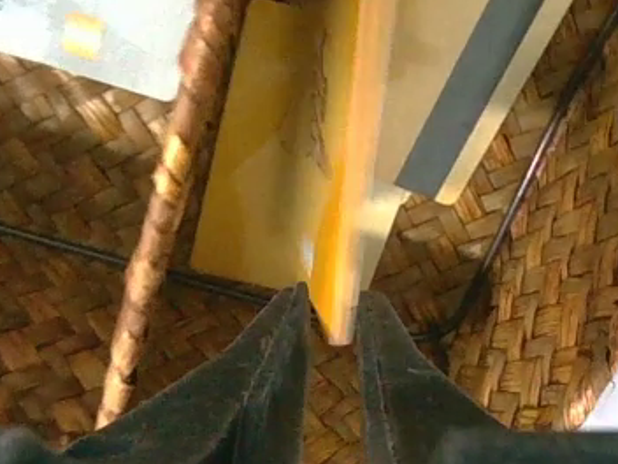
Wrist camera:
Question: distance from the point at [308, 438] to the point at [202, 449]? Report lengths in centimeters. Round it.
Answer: Around 13 cm, point to point.

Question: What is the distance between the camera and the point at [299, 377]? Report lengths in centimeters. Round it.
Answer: The depth is 13 cm.

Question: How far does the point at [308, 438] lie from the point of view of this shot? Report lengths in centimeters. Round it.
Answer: Its depth is about 20 cm.

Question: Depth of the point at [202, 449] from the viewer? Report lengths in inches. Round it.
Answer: 3 in, roughly.

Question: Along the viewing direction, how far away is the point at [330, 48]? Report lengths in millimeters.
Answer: Looks like 175 mm.

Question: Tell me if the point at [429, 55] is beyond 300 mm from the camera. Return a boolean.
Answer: false

